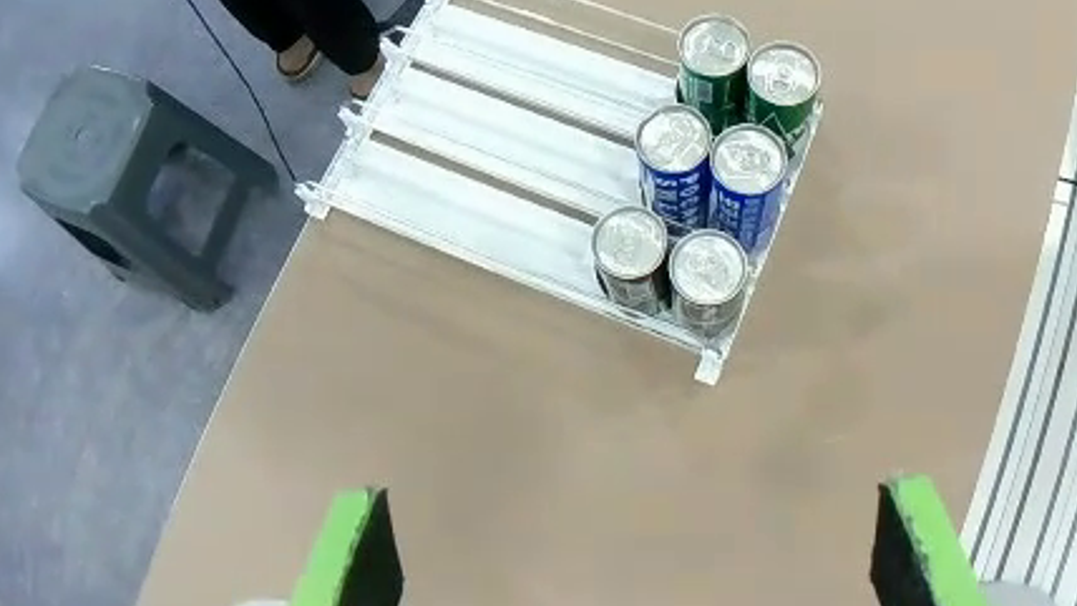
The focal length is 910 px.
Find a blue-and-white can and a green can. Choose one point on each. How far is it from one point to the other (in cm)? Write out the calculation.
Blue-and-white can: pixel (748, 154), depth: about 59.6 cm
Green can: pixel (715, 46), depth: about 63.0 cm
Offset across the image: about 8.1 cm
Depth offset = 63.0 - 59.6 = 3.4 cm
Total distance = sqrt(offset across the image^2 + depth offset^2) = sqrt(8.1^2 + 3.4^2) = 8.8 cm
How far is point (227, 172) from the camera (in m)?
1.78
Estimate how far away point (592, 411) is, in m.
0.69
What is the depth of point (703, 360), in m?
0.68
